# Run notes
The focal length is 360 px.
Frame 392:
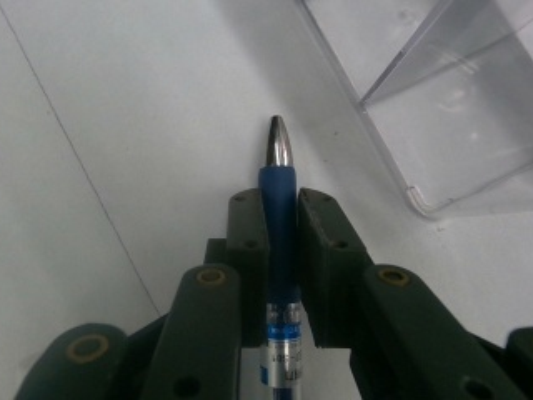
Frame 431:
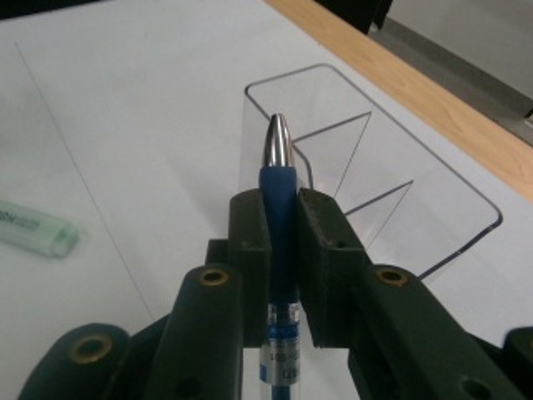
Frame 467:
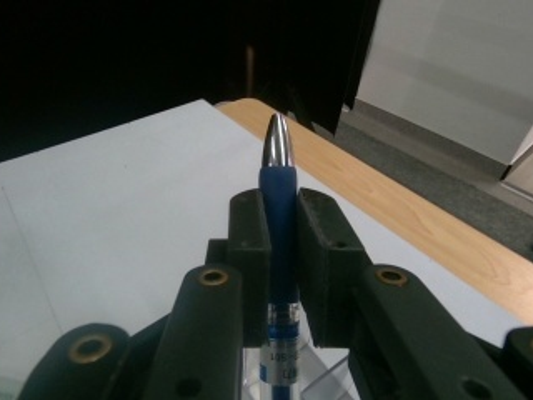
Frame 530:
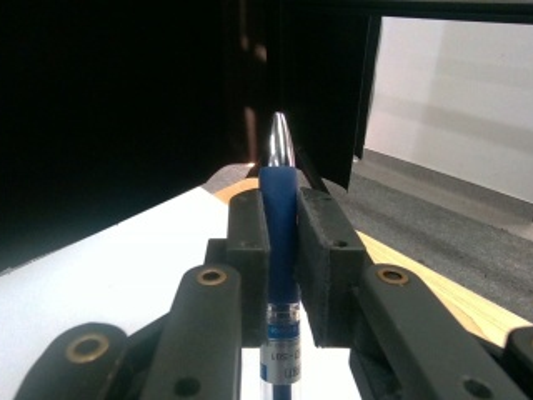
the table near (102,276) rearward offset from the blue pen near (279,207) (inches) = 11
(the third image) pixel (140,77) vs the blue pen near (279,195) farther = pixel (140,77)
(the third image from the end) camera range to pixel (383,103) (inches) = 15
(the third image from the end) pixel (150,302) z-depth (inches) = 9
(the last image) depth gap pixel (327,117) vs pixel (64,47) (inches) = 23
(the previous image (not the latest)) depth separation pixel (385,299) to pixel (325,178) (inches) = 16
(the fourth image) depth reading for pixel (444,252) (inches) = 51
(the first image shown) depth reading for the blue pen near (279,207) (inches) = 4
